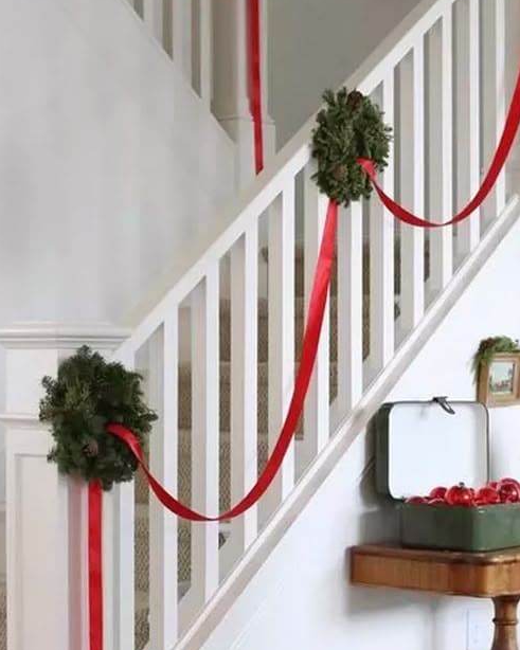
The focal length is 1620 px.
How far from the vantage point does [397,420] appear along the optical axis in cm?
424

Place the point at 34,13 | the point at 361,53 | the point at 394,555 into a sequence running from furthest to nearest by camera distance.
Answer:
the point at 361,53
the point at 34,13
the point at 394,555

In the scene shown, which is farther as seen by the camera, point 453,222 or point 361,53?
point 361,53

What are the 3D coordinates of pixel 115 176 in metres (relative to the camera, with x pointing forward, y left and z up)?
(5.33, 0.47, 0.49)

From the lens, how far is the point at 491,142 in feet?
15.9

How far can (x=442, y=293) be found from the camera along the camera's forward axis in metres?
4.61

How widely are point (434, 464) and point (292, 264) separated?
71 centimetres

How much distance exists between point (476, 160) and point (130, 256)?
4.06 feet

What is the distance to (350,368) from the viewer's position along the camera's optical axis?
4.24m

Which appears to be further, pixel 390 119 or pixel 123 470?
pixel 390 119

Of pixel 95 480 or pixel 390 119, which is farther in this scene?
pixel 390 119

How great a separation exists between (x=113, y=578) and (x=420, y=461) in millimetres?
1122

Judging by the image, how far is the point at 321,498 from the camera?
4087mm

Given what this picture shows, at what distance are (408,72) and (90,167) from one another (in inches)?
48.4

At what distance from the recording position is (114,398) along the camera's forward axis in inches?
135

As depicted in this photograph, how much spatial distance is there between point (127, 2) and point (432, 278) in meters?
1.56

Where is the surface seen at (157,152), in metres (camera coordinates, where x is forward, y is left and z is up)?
(5.52, 0.35, 0.58)

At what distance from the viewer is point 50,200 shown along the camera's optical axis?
5.08 metres

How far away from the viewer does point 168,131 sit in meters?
5.57

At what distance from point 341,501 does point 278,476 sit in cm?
22

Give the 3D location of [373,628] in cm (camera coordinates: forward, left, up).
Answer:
(422, -30, -80)

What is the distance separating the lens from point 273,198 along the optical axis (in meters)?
4.03

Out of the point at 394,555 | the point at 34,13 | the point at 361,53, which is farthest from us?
the point at 361,53
